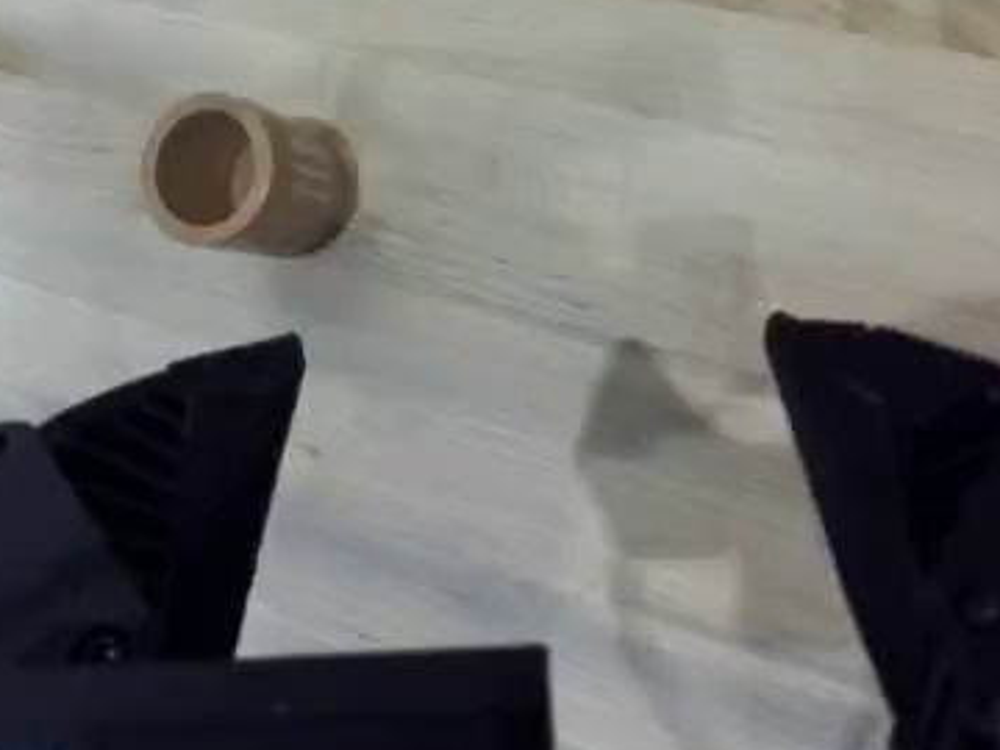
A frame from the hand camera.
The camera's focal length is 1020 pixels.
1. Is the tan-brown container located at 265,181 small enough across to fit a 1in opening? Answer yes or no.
no
